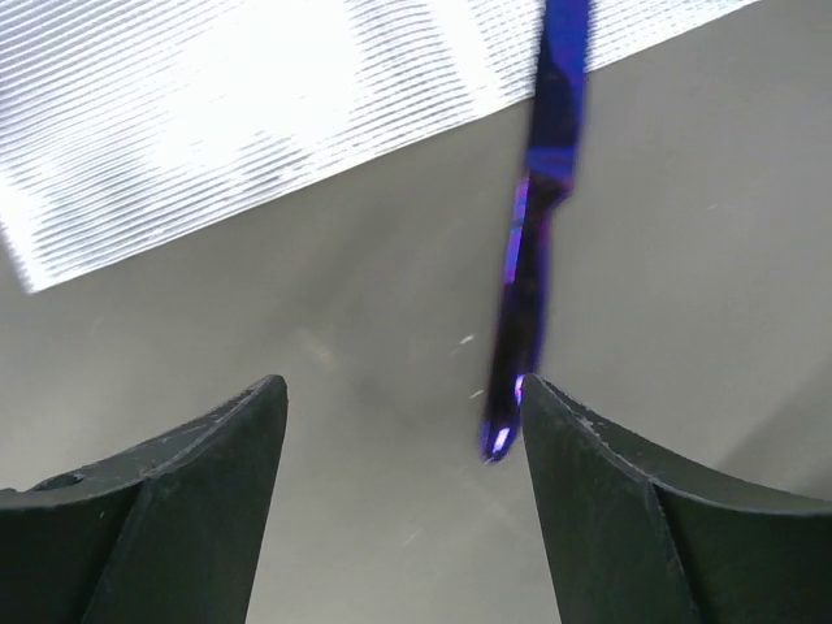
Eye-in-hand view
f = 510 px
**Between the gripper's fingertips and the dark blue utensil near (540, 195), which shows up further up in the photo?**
The dark blue utensil near (540, 195) is further up in the photo.

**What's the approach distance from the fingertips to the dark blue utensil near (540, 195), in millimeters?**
Close to 68 millimeters.

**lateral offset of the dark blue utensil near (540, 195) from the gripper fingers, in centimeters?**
Around 4.8 centimeters right.

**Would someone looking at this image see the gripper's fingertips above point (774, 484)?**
Yes.

